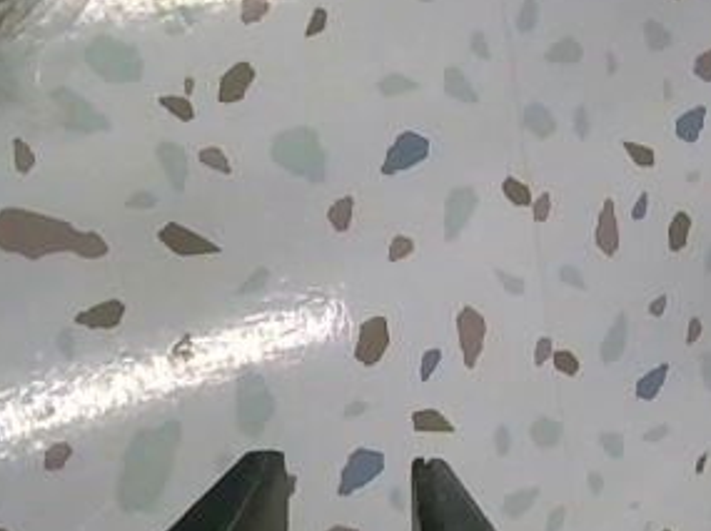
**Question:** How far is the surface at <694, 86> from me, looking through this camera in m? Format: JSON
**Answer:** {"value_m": 0.379}

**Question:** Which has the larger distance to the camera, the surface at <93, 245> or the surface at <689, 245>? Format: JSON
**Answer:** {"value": "surface at <689, 245>"}

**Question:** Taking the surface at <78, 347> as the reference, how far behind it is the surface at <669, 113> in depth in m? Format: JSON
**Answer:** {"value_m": 0.109}

